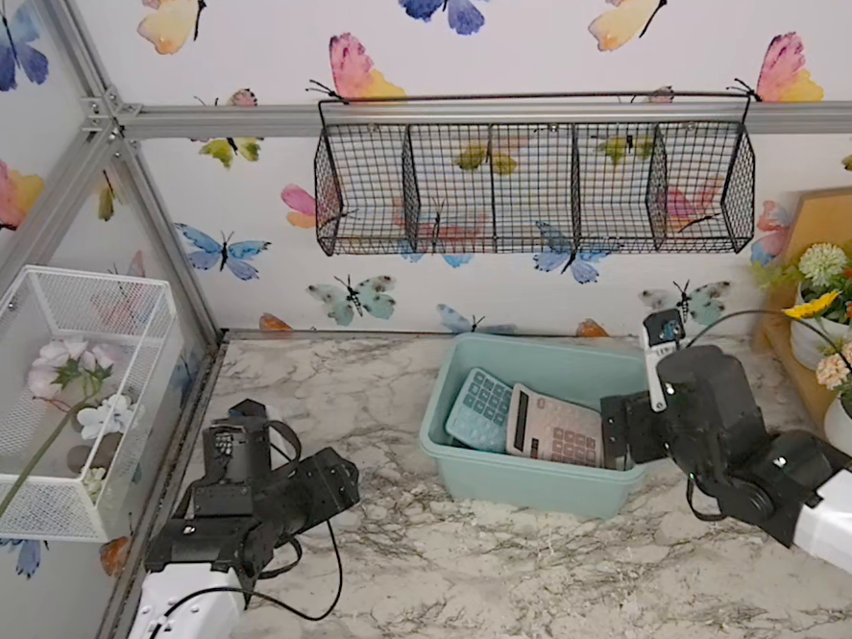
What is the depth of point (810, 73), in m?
0.939
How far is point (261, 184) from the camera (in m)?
1.045
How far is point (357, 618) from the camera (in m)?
0.922
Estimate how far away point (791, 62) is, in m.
0.927
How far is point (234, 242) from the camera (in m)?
1.134
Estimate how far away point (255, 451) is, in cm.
64.1
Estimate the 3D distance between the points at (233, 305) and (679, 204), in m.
0.745
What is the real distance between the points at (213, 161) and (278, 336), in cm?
32.7
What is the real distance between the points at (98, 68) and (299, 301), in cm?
42.9
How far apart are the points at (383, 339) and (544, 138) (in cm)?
45.6
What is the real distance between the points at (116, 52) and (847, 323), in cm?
101.2
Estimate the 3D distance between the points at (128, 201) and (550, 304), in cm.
64.5
